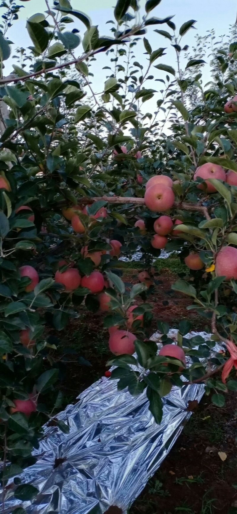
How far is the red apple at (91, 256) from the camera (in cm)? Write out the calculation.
Endpoints: (81, 248), (100, 262)
Physical size: about 7.2 cm
Apparent size = sqrt((100 - 81)^2 + (262 - 248)^2) = 24 px
Focal length: about 340 px
Distance from the camera = focal length * physical size / apparent size = 340 * 7.2 / 24 = 102.0 cm
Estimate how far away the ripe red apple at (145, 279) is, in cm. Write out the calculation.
Endpoints: (140, 272), (149, 286)
Physical size: about 10.3 cm
Apparent size = sqrt((149 - 140)^2 + (286 - 272)^2) = 17 px
Distance from the camera = focal length * physical size / apparent size = 340 * 10.3 / 17 = 206.0 cm
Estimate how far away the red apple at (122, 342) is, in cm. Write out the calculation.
Endpoints: (109, 339), (136, 338)
Physical size: about 7.4 cm
Apparent size = sqrt((136 - 109)^2 + (339 - 338)^2) = 27 px
Distance from the camera = focal length * physical size / apparent size = 340 * 7.4 / 27 = 93.2 cm
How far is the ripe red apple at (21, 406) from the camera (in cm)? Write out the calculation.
Endpoints: (10, 408), (36, 408)
Physical size: about 6.8 cm
Apparent size = 36 - 10 = 26 px
Distance from the camera = focal length * physical size / apparent size = 340 * 6.8 / 26 = 88.9 cm
